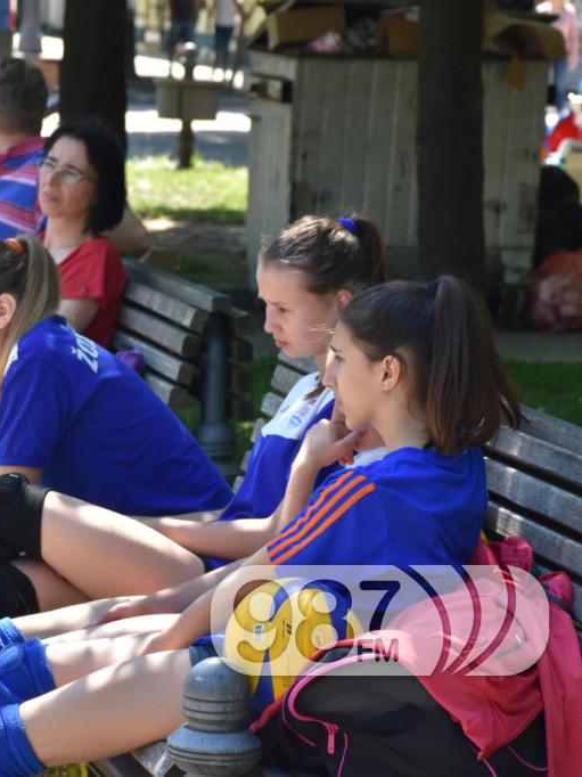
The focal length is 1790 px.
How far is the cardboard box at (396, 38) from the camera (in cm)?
1092.2
